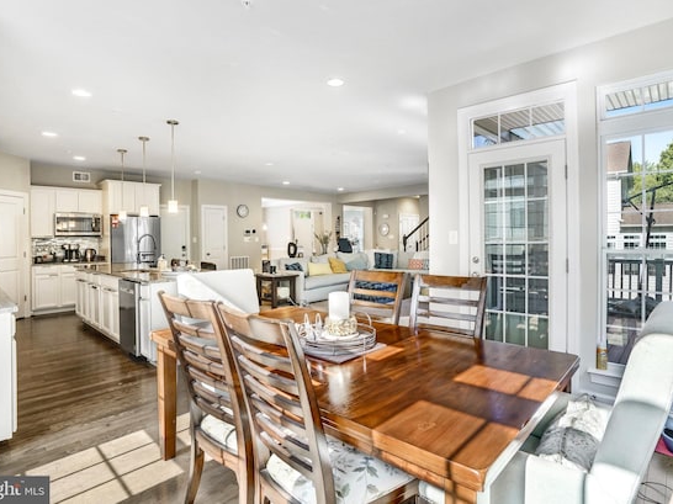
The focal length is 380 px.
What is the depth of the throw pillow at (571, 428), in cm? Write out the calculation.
Edge pixels: (589, 396), (563, 464)
Actual size ~ 23.9 cm
Size in the image = sqrt((589 - 563)**2 + (464 - 396)**2) = 73 px
Distance from the camera = focal length * actual size / size in the image = 380 * 23.9 / 73 = 124.4 cm
